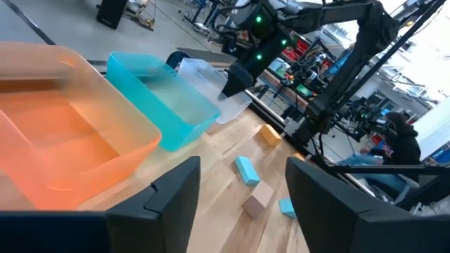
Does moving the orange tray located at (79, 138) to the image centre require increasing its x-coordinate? Yes.
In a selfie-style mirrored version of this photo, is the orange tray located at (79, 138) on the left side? No.
